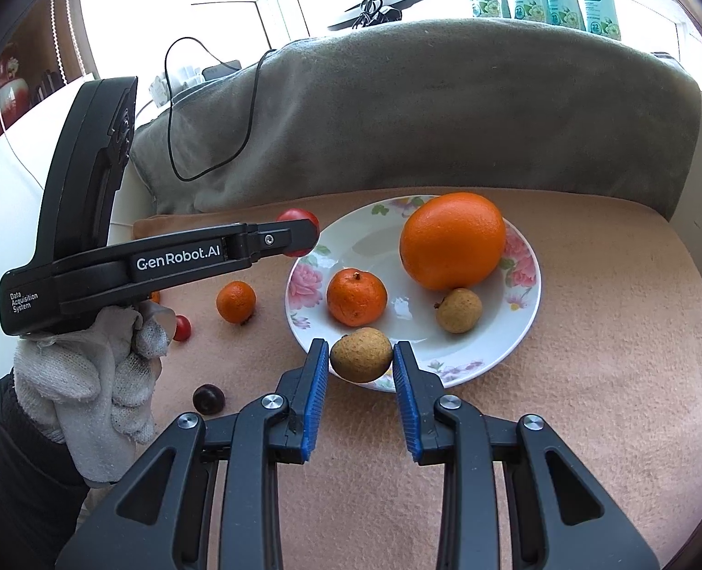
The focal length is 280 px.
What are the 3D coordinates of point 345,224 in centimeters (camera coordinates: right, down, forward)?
(-0.5, -5.3, 24.6)

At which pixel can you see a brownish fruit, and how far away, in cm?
(361, 360), 11.4 cm

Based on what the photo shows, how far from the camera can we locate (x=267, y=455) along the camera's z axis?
0.190 ft

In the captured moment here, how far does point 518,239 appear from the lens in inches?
6.90

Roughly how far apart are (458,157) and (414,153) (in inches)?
1.68

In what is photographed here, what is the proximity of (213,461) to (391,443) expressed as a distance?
0.105 metres

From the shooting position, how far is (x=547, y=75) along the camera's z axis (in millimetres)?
142

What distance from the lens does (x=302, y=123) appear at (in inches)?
9.46

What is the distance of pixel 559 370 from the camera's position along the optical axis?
0.132m

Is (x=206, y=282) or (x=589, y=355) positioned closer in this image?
(x=589, y=355)

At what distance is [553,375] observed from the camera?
0.133 meters

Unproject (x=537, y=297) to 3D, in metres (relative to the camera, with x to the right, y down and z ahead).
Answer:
(0.109, 0.008, 0.139)

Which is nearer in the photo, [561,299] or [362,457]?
[362,457]

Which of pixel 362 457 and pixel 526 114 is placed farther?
pixel 526 114

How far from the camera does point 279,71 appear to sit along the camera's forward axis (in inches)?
8.56

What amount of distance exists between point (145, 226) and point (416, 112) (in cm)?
49.1

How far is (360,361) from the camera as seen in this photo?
114 mm

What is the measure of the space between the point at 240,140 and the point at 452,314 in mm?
298
